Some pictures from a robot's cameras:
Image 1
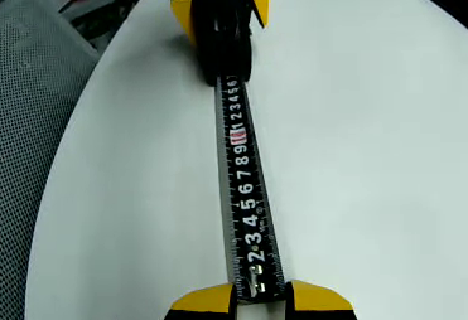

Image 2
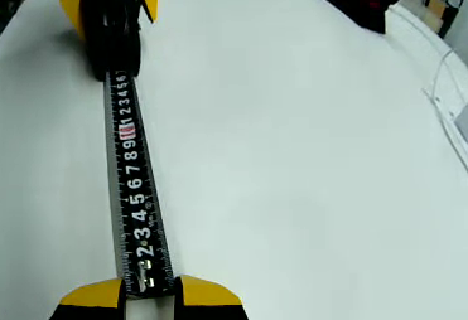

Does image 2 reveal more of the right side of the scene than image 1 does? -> Yes
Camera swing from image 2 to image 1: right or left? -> Left
